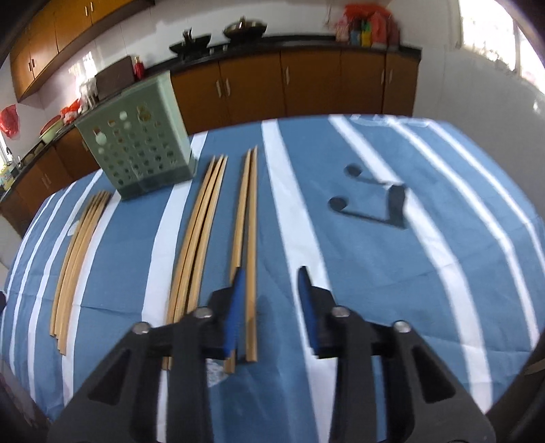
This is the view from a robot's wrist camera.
The offset in depth of point 226,151 relative to point 147,237 is 10.0cm.
The depth of point 362,66 is 106.8cm.
In this image, the depth of the green perforated utensil holder at 136,147 is roughly 20.8cm.
The segment joining the green perforated utensil holder at 136,147 and point 167,199 has a length of 8.0cm.
The image puts point 233,125 at a depth of 130.0cm.
